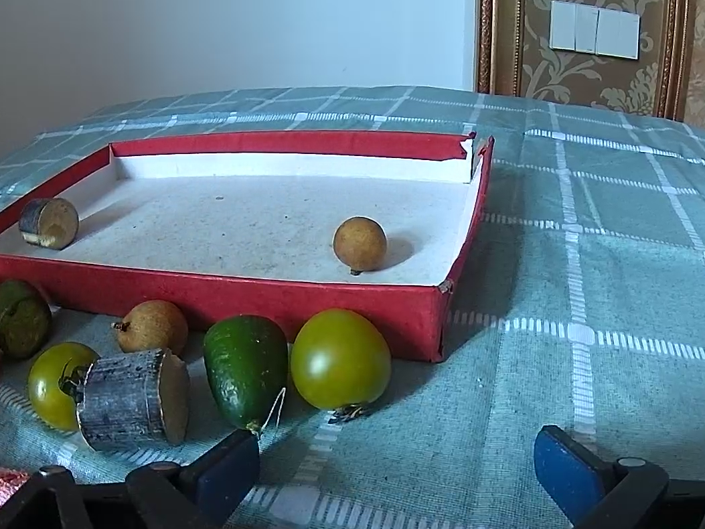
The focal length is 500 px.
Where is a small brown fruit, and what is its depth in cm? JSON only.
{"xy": [359, 244], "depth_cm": 23.5}
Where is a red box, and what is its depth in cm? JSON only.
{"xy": [203, 196], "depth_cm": 32.6}
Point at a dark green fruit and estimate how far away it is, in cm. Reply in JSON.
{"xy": [244, 347], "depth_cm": 16.2}
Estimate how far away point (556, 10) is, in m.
0.698
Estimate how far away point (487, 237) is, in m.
0.276
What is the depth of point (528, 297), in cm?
22.8
